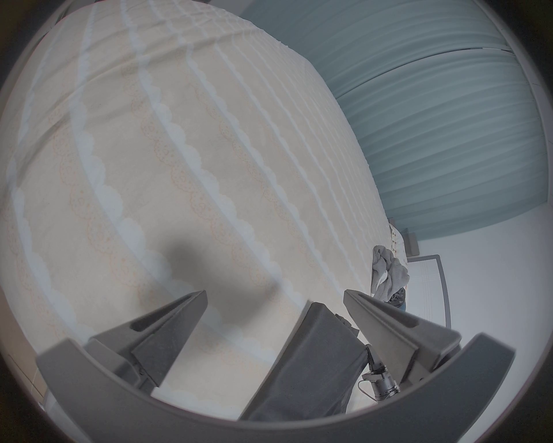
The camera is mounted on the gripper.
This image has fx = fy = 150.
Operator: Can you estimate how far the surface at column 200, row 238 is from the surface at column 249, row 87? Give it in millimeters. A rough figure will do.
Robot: 250 millimetres.
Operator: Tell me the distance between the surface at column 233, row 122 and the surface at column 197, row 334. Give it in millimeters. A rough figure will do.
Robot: 221 millimetres.
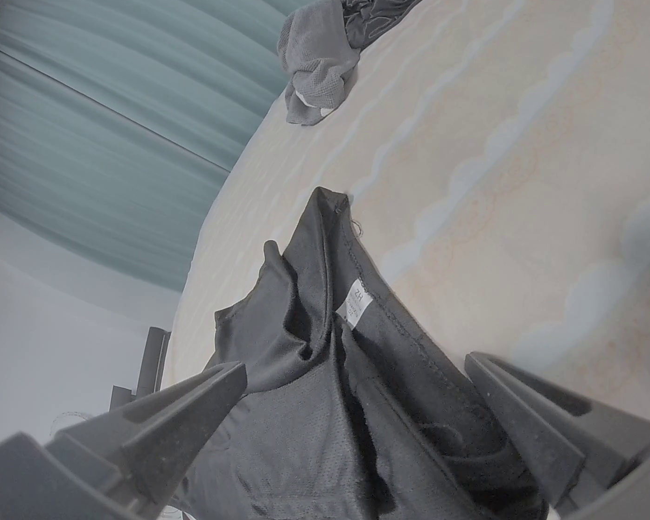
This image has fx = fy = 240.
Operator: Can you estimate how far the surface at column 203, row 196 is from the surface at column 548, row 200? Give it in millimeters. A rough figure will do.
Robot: 1924 millimetres.
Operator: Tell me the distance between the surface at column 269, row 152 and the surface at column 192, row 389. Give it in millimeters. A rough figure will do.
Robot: 546 millimetres.
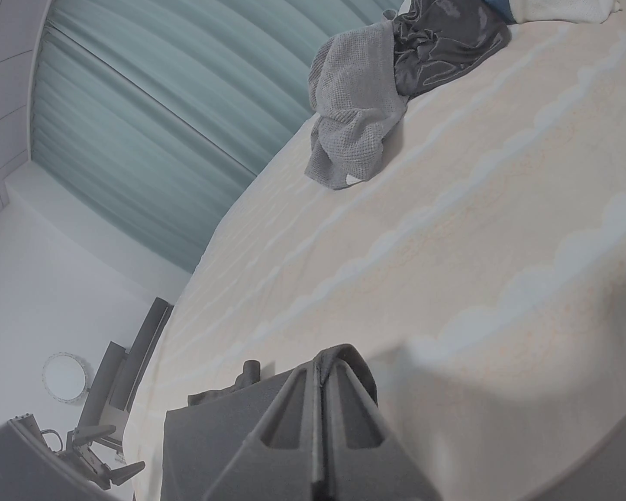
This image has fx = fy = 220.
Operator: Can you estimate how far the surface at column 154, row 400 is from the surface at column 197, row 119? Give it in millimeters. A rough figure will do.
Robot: 1538 millimetres.
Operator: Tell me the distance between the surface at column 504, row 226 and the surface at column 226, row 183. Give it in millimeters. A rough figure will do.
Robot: 1758 millimetres.
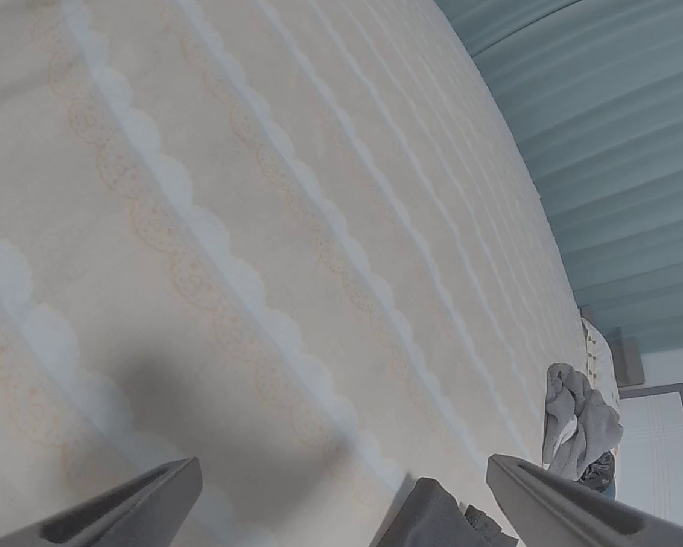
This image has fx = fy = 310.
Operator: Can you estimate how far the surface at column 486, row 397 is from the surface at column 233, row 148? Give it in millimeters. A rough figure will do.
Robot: 300 millimetres.
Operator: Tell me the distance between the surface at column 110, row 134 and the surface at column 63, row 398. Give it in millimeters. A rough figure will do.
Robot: 107 millimetres.
